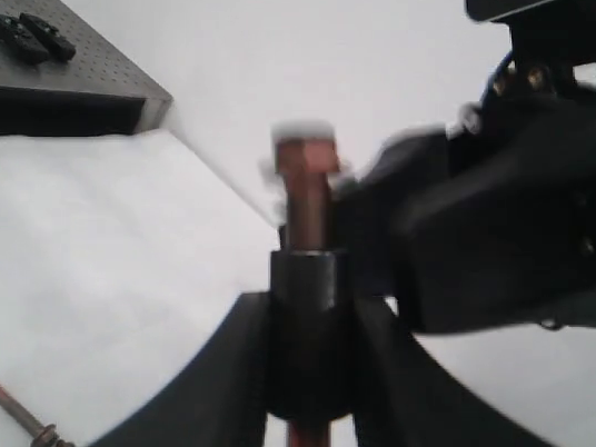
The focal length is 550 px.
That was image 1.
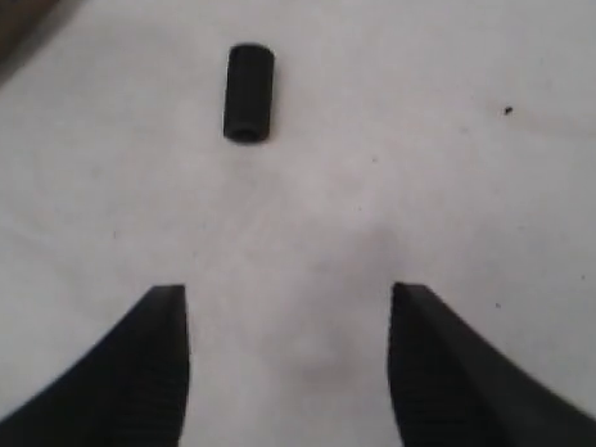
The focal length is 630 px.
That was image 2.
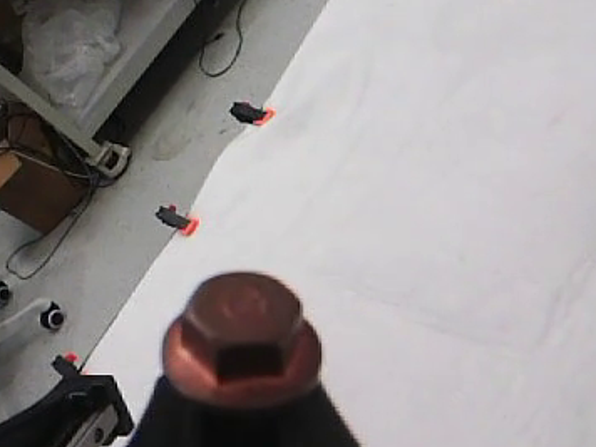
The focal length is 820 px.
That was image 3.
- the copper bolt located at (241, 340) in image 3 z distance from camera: 0.100 m
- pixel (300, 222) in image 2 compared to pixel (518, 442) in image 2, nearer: Pixel (518, 442) in image 2
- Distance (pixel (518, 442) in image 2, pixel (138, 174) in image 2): 0.191 m
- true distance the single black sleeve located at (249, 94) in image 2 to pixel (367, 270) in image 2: 0.078 m
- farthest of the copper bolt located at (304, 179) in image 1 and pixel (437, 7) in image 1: Pixel (437, 7) in image 1
